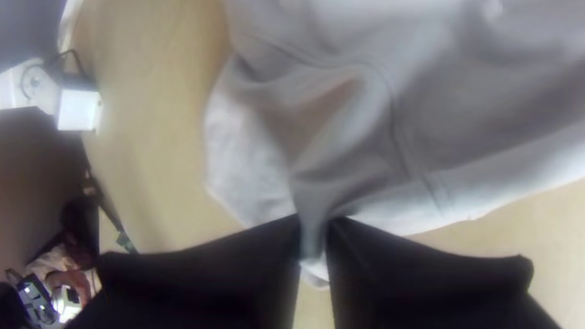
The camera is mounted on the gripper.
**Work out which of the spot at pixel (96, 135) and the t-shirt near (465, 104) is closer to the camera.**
the t-shirt near (465, 104)

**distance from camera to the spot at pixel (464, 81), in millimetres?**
about 102 millimetres

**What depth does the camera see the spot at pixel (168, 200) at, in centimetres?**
about 22.6 centimetres

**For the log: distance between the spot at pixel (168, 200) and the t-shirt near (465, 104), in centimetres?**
about 22.3 centimetres

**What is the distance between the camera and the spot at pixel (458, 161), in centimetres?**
about 10.6 centimetres

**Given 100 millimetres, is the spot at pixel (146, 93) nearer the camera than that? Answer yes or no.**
no

